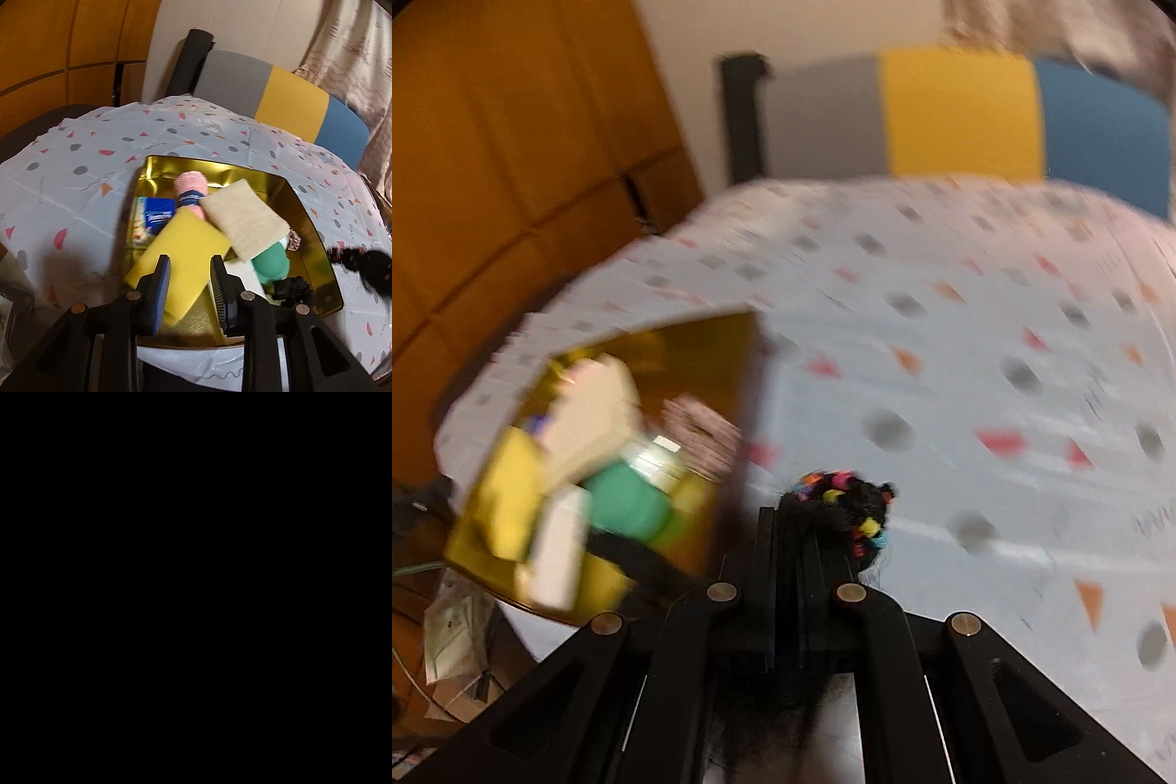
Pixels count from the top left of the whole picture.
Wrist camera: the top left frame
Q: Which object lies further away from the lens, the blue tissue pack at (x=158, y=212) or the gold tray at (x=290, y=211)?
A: gold tray
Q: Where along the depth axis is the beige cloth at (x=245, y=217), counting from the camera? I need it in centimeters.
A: 22.8
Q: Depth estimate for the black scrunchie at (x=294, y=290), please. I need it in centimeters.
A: 18.8
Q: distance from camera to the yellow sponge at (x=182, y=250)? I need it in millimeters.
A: 177
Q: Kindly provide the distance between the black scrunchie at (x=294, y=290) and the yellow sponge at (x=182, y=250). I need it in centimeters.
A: 15.3
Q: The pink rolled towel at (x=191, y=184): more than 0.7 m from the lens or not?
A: no
